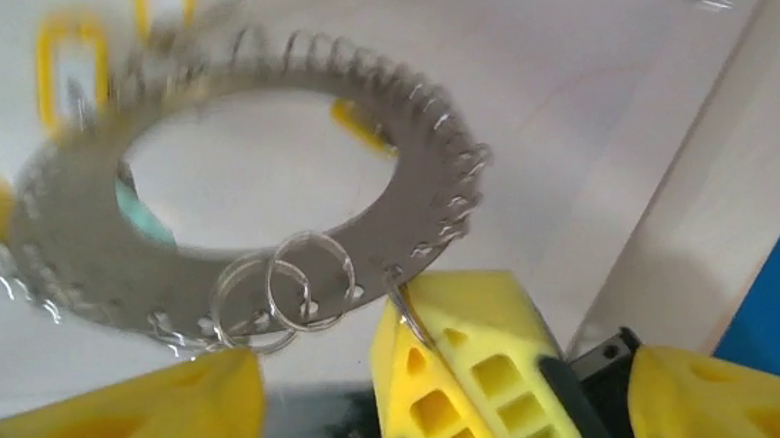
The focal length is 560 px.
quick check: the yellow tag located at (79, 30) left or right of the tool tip Should be left.
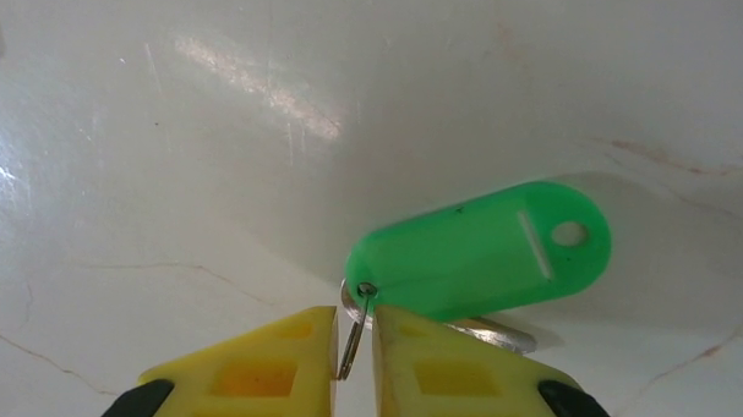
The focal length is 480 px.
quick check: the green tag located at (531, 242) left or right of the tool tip Should be right.
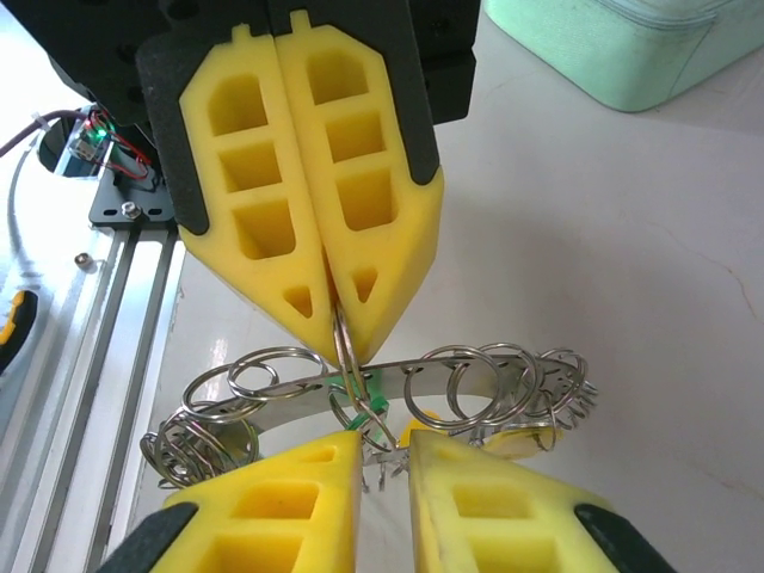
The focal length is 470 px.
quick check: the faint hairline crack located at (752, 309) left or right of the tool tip Should be right.
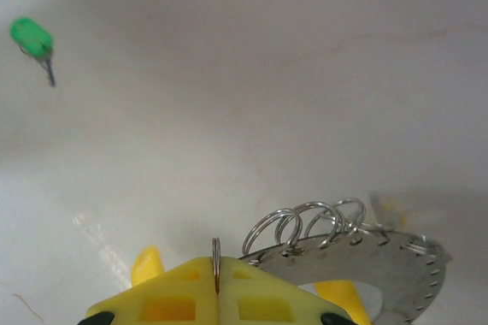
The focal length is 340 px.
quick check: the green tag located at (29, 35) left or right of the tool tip Should be left.
